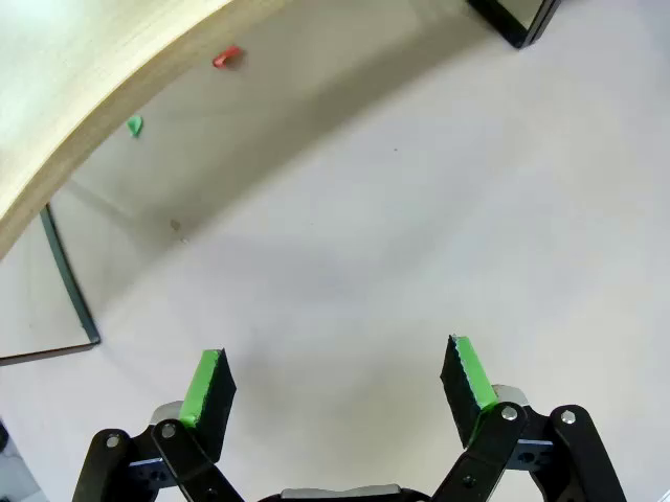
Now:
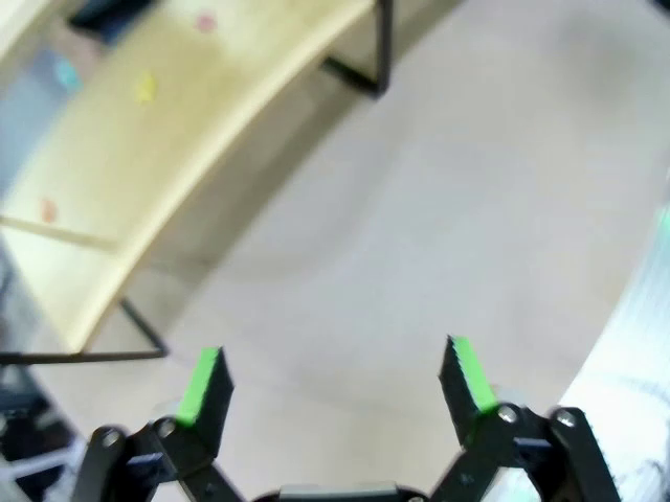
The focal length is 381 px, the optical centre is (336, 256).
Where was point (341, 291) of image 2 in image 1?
[382, 342]
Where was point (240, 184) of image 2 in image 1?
[264, 114]
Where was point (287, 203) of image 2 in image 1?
[333, 166]
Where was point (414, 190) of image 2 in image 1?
[543, 210]
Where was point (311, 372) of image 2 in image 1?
[297, 446]
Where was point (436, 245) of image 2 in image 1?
[549, 310]
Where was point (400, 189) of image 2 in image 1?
[524, 202]
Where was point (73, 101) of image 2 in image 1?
out of view
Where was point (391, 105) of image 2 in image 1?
[537, 63]
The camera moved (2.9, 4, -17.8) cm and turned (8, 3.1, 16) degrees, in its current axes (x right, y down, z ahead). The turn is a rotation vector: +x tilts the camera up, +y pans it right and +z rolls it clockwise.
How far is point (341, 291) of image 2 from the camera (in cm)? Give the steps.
Match in image 1: (382, 342)
Lens distortion: small
Corrected for the turn = (382, 342) rotated by (-8, -3.1, -16) degrees = (393, 385)
Shift in y = 385 - 291 = 94 px
Pixels from centre = 385 - 256 = 129 px
Depth = (focal length * move down - pixels from centre * move ahead) / shift = (381 * 4 - 129 * (-17.8)) / 94 = (1524 - (-2296.2)) / 94 = 3820.2 / 94 = 40.6 cm
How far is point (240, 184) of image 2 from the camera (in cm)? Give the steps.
Match in image 1: (264, 114)
Lens distortion: too large to triangulate
Depth: about 43.4 cm
